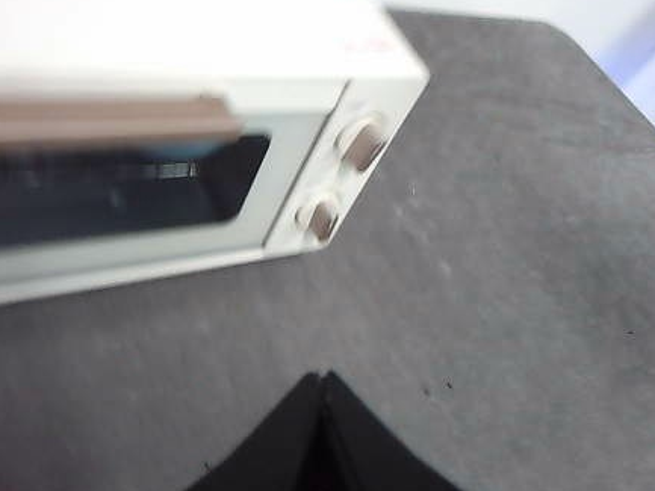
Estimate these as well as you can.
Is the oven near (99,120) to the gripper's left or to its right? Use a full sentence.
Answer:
In this image, the oven near (99,120) sits on the gripper's left.
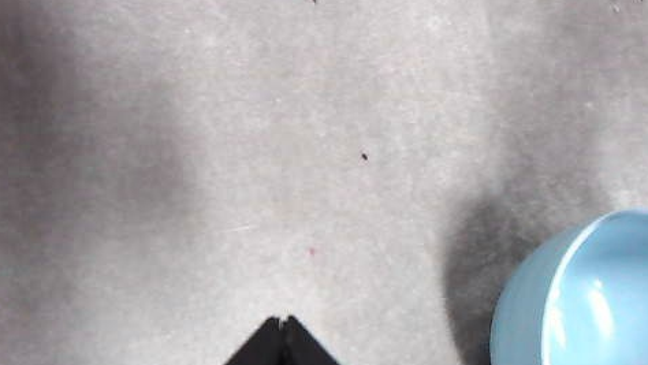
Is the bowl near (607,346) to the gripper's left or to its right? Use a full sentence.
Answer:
In this image, the bowl near (607,346) sits on the gripper's right.
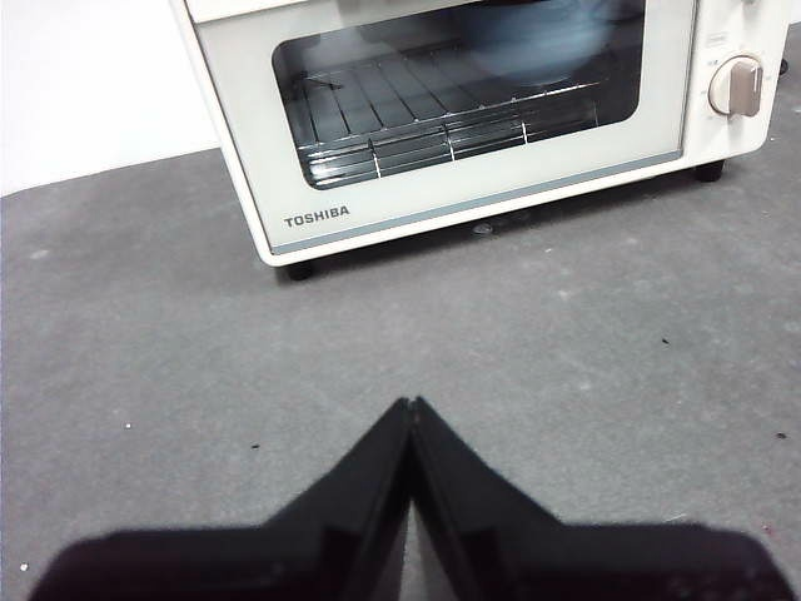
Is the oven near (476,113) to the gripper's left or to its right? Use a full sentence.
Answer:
In this image, the oven near (476,113) sits on the gripper's right.
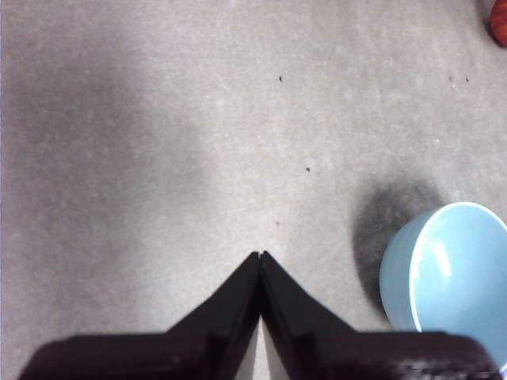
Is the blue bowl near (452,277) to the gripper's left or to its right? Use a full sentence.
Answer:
In this image, the blue bowl near (452,277) sits on the gripper's right.
